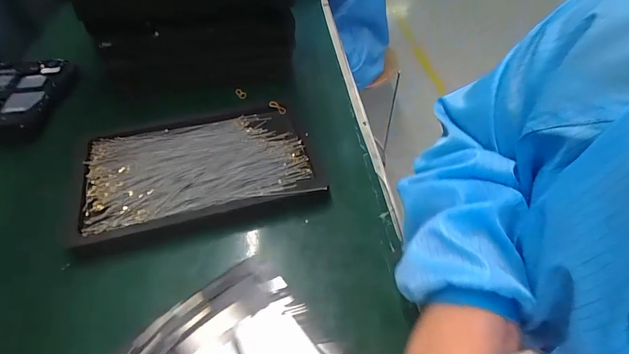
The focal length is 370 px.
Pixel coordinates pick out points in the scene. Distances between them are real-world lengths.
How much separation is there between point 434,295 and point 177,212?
233mm

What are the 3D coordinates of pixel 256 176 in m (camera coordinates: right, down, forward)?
(-0.060, -0.001, 0.376)

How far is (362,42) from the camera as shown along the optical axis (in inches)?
37.44

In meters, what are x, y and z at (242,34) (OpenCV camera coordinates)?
(-0.093, -0.183, 0.466)

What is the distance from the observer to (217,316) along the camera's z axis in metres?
0.269

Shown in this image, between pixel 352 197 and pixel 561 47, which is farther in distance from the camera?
pixel 352 197

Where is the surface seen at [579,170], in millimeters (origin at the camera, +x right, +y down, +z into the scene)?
(139, -4, 197)

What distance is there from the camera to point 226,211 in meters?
0.347

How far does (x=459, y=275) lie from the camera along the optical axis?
0.229m

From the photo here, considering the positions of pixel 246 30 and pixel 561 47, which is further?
pixel 246 30

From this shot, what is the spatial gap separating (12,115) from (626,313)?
0.587m

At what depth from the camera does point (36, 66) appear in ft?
1.631

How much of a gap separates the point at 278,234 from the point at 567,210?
0.753 ft

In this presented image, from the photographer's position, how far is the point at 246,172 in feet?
1.231

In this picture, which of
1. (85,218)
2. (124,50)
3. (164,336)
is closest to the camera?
(164,336)

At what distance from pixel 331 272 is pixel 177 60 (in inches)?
13.62

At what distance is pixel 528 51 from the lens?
24.8 centimetres

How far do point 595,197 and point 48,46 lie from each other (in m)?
1.238

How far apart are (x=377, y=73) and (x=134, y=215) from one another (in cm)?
88.2

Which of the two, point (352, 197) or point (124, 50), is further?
point (124, 50)

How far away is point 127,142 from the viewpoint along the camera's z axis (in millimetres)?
406

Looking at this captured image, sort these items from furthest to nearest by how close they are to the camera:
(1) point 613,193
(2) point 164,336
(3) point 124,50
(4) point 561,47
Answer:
1. (3) point 124,50
2. (2) point 164,336
3. (4) point 561,47
4. (1) point 613,193

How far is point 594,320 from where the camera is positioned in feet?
0.605
